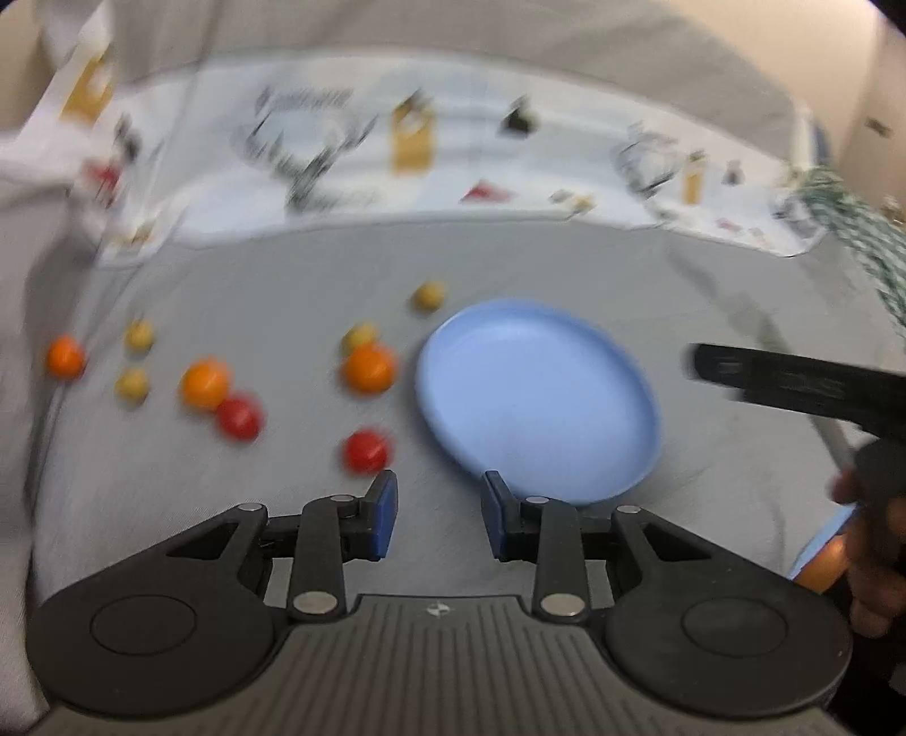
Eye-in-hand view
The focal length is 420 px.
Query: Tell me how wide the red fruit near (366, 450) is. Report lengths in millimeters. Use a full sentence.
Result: The width of the red fruit near (366, 450) is 32 millimeters.
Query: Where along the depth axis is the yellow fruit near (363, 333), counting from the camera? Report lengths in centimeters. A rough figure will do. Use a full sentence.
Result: Relative to the camera, the yellow fruit near (363, 333) sits at a depth of 34 centimeters.
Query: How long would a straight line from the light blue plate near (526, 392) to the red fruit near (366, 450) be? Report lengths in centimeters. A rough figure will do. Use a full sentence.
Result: As the crow flies, the light blue plate near (526, 392) to the red fruit near (366, 450) is 15 centimeters.
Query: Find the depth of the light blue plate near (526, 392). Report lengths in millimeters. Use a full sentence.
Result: The camera is separated from the light blue plate near (526, 392) by 348 millimeters.
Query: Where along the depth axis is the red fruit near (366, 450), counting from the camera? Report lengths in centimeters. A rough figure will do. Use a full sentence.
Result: The range from the camera to the red fruit near (366, 450) is 27 centimeters.
